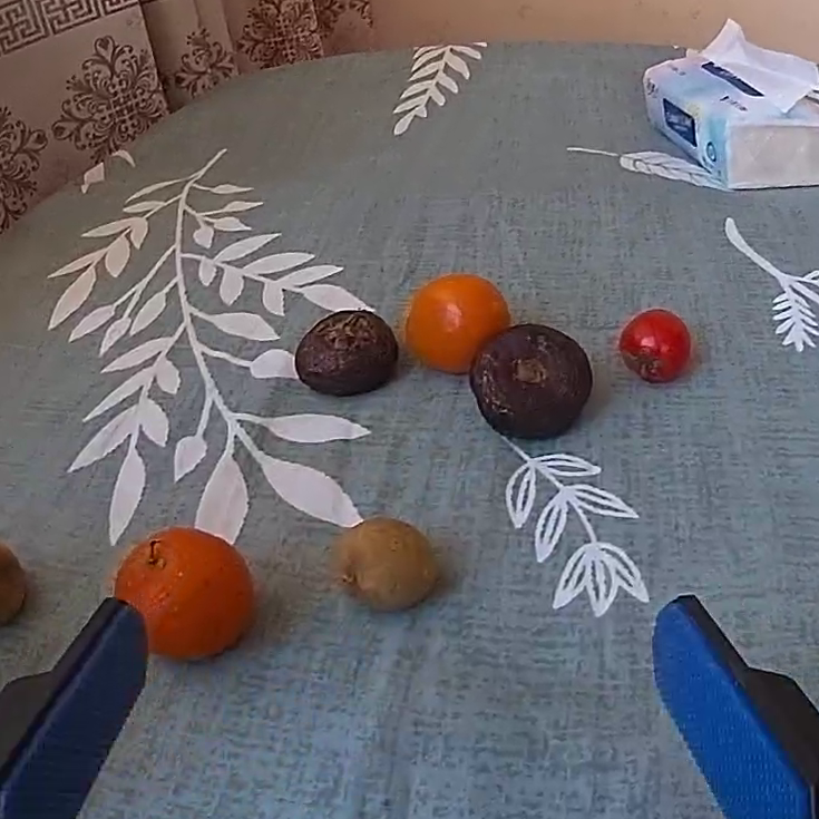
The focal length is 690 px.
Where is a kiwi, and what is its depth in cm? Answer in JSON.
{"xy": [389, 564], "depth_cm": 18.0}
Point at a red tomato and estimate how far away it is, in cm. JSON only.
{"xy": [654, 347], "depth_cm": 23.4}
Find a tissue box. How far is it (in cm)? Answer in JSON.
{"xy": [748, 123], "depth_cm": 31.8}
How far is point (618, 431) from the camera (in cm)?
22.9
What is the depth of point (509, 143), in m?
0.426
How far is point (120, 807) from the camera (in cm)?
14.9
